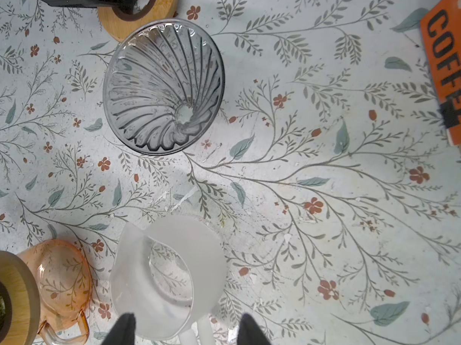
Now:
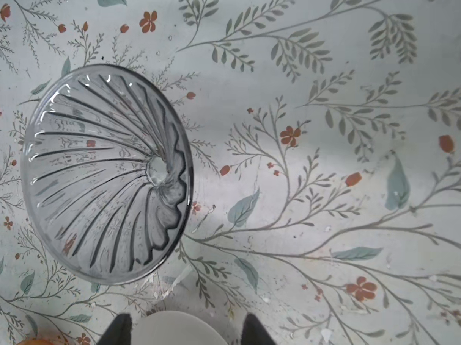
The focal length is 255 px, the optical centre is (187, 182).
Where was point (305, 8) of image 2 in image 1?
[299, 22]
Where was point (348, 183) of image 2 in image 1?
[313, 134]
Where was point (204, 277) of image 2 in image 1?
[206, 195]
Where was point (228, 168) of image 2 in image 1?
[235, 118]
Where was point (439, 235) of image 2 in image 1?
[364, 171]
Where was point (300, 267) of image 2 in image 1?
[275, 190]
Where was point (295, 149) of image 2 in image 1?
[281, 109]
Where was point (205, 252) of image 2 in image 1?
[209, 177]
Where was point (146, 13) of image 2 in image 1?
[192, 7]
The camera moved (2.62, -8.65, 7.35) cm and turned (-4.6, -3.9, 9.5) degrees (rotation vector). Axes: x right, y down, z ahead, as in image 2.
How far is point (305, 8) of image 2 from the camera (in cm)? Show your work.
Match in image 1: (299, 22)
Lens distortion: small, but non-square pixels can throw off triangulation
Depth by eye ~ 16.9 cm
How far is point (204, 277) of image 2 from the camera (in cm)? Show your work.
Match in image 1: (206, 195)
Lens distortion: small, but non-square pixels can throw off triangulation
Depth by eye ~ 20.7 cm
